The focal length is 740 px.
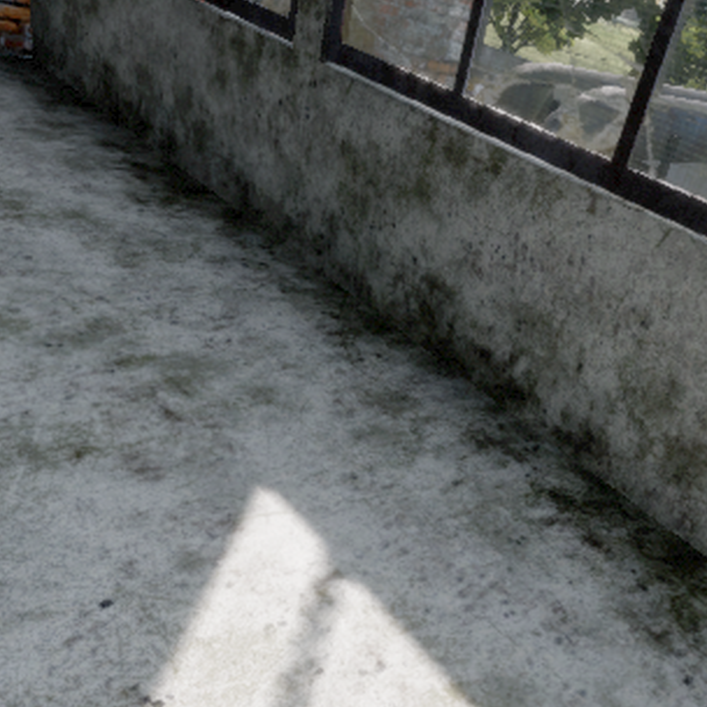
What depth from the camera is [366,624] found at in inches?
63.8

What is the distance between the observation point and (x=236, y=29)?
3.70m

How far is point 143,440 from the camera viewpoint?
2110 mm

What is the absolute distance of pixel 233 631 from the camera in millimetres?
1555

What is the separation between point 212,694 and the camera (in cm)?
141

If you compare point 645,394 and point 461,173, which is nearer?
point 645,394

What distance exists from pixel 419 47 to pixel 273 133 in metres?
4.67

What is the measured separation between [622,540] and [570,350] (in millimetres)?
645

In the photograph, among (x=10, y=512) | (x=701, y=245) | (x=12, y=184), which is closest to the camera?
(x=10, y=512)

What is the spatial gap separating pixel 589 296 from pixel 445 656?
1231mm

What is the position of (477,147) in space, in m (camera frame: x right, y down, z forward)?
(0.43, -0.68, 2.59)

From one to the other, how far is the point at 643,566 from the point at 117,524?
4.54ft

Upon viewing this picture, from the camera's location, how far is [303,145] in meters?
3.41

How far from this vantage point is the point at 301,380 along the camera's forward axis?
2.55 m

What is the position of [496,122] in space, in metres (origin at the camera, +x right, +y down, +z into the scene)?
(0.49, -0.75, 2.54)

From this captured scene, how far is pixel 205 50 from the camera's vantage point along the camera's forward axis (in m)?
3.95

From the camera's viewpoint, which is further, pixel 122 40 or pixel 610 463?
pixel 122 40

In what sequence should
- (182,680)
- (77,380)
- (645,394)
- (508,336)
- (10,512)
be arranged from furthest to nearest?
(508,336) → (77,380) → (645,394) → (10,512) → (182,680)

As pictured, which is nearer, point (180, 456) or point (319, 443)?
point (180, 456)

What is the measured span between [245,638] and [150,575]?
0.27m

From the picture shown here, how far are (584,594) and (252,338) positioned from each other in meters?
1.49

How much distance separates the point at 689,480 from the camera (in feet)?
6.75

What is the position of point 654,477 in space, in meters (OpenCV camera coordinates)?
(0.93, 0.38, 2.15)
